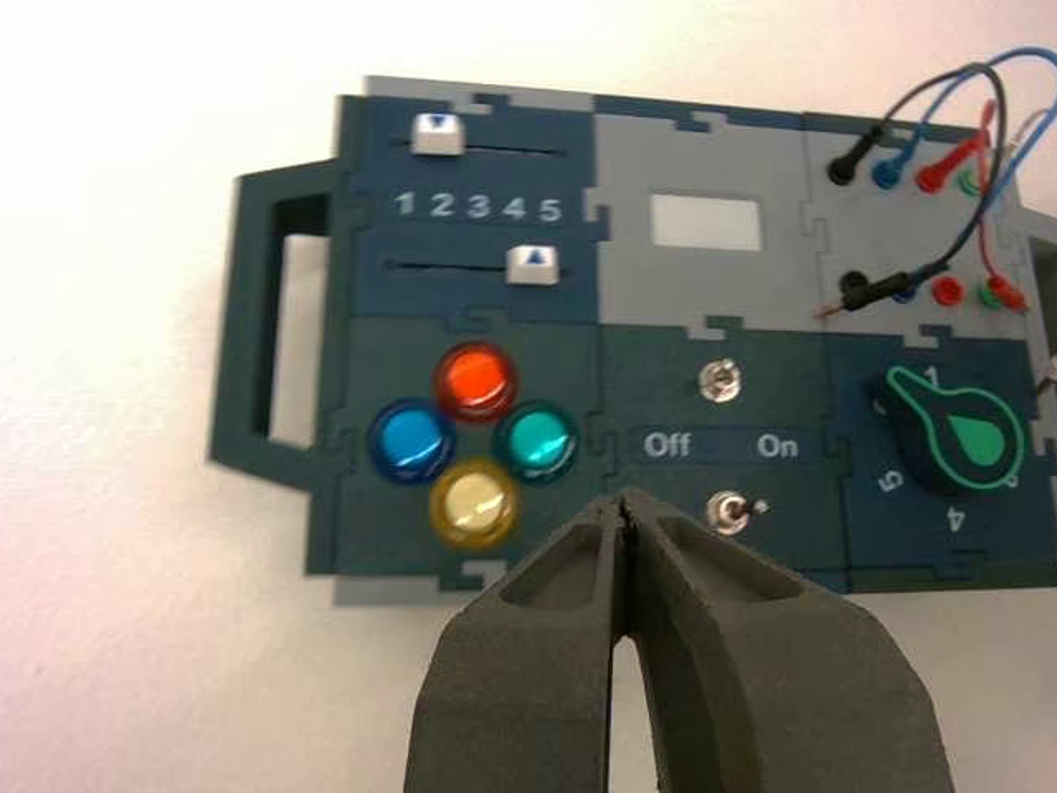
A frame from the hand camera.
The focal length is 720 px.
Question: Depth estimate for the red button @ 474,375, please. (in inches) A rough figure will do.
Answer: approximately 11 in

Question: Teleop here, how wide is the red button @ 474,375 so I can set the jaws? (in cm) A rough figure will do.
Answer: approximately 3 cm

